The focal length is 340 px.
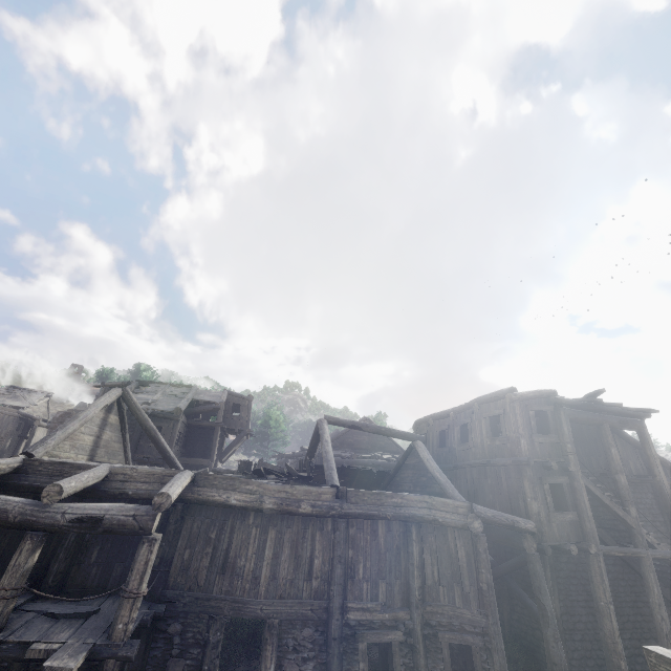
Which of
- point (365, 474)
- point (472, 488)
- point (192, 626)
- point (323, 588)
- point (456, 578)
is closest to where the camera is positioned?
point (192, 626)

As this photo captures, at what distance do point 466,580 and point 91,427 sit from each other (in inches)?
569

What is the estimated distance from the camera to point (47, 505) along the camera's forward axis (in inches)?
287

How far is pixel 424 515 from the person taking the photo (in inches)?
429

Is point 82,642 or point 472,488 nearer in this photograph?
point 82,642

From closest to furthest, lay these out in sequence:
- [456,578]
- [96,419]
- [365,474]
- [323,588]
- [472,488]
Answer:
1. [323,588]
2. [456,578]
3. [96,419]
4. [472,488]
5. [365,474]

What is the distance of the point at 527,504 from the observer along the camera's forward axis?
1250 centimetres

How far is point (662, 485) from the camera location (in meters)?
14.2

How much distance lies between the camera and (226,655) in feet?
36.8

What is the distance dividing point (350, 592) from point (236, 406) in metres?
25.4

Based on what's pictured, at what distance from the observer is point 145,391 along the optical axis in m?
25.6

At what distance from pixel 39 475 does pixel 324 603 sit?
8.60m

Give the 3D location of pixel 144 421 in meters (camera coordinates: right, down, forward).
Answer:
(-8.63, 3.90, 15.14)

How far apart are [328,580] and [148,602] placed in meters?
4.67

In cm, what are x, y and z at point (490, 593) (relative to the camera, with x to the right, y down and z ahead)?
(475, 794, 1031)

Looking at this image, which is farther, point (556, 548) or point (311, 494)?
point (556, 548)

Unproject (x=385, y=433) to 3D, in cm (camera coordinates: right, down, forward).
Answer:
(244, 480, 1642)

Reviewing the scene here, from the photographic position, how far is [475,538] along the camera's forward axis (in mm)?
10977

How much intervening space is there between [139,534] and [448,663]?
912cm

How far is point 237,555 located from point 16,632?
4.53 meters

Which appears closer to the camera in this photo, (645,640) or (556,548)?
(556,548)

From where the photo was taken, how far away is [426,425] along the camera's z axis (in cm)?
2056

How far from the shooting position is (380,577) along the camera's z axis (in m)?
9.97
